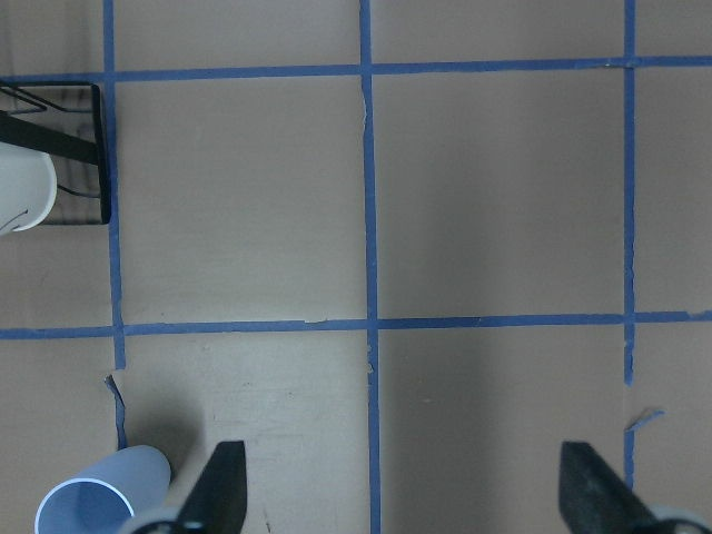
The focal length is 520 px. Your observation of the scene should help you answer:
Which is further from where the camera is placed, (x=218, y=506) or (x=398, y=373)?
(x=398, y=373)

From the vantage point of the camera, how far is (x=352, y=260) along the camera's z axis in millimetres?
485

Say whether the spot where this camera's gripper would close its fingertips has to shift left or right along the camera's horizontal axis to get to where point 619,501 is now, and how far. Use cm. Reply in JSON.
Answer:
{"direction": "right", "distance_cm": 4.5}

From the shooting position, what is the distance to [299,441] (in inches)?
19.36

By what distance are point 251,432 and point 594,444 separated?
325 millimetres

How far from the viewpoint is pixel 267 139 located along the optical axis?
0.48 metres

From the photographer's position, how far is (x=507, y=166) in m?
0.48

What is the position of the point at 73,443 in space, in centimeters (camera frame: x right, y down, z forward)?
(-27.4, 16.8, 49.6)

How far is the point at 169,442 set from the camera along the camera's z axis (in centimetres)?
49.4

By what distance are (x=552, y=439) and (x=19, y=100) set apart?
58.9 centimetres

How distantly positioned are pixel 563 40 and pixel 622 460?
1.301 feet

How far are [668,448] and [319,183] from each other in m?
0.41

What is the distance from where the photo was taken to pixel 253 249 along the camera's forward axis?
486mm

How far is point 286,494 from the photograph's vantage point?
0.49 meters

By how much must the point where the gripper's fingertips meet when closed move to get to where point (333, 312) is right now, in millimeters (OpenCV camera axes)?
(-37, -17, 327)

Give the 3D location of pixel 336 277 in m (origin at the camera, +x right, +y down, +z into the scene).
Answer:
(-0.021, 0.008, 0.486)

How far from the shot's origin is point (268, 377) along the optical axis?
49.0 cm

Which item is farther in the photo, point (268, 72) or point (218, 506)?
point (268, 72)

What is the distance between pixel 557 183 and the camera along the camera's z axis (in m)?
0.48

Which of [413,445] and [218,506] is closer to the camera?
[218,506]

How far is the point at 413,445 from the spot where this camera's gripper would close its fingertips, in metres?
0.35

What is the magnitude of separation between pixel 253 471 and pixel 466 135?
0.38m

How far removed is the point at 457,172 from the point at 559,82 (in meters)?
0.12

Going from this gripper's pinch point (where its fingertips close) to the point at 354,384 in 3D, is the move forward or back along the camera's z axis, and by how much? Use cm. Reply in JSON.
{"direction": "forward", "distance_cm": 32.9}

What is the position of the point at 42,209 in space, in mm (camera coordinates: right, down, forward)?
(-252, -47, 410)
